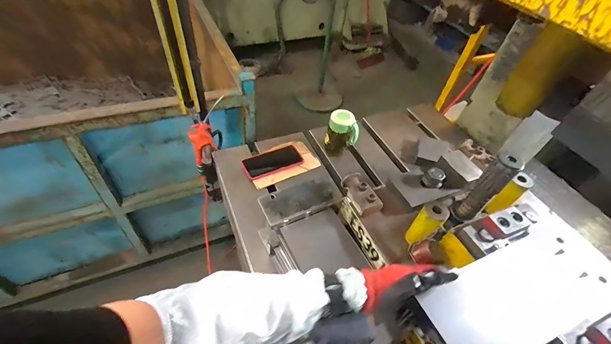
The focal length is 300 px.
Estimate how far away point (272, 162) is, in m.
0.826
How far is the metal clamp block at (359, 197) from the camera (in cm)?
60.1
